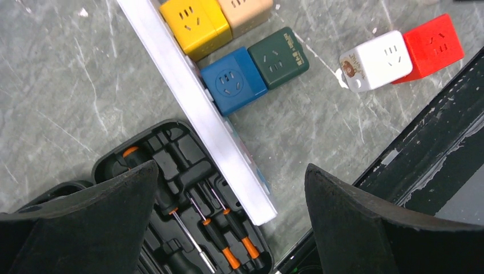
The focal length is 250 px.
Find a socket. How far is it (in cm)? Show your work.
Location: (432, 42)
Edge pixels: (411, 30), (433, 72)
Span in pixels = √((433 − 411)² + (72 − 30)²) = 47 px
Actual span ≈ 5.8 cm
Depth = focal length × actual span ÷ span in pixels = 250 × 5.8 ÷ 47 = 30.9 cm
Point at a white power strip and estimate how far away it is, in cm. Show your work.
Location: (214, 128)
Edge pixels: (186, 115), (212, 99)
Span in pixels = √((212 − 186)² + (115 − 99)²) = 31 px
Actual span ≈ 3.2 cm
Depth = focal length × actual span ÷ span in pixels = 250 × 3.2 ÷ 31 = 25.8 cm
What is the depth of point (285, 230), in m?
0.361
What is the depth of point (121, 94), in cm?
33.3
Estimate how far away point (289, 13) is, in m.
0.339
